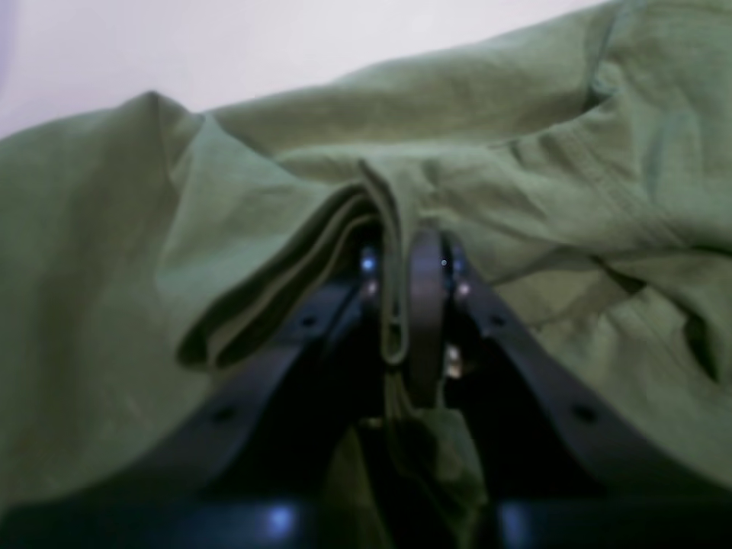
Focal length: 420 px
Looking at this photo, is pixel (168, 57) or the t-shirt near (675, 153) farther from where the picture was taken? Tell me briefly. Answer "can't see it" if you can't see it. Pixel (168, 57) is further away.
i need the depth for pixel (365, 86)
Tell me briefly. Somewhere near 13 cm.
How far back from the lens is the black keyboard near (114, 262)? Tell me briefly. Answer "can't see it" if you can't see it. can't see it
